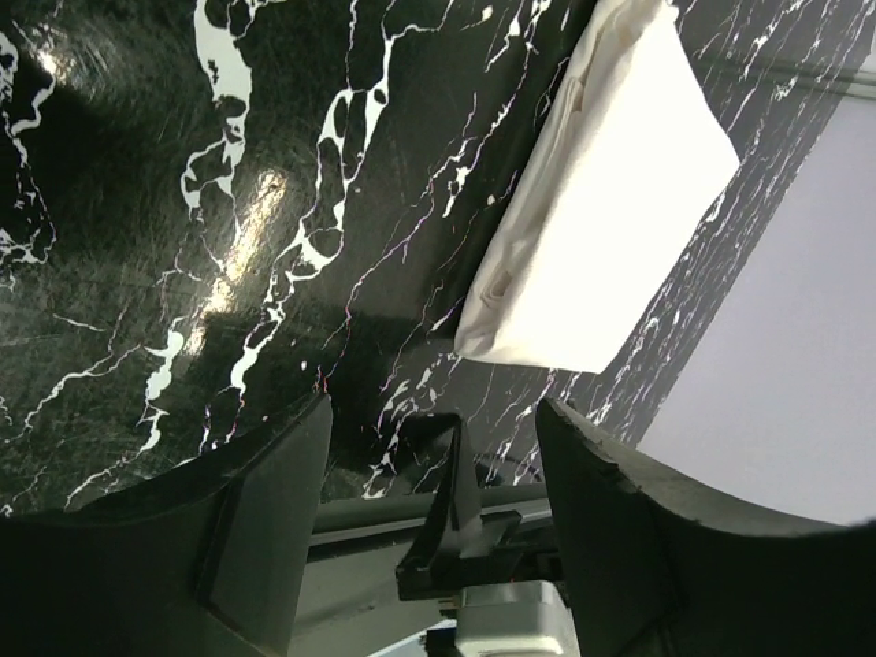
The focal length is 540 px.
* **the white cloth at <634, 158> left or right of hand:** Right.
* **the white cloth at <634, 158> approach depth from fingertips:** 20.2 cm.
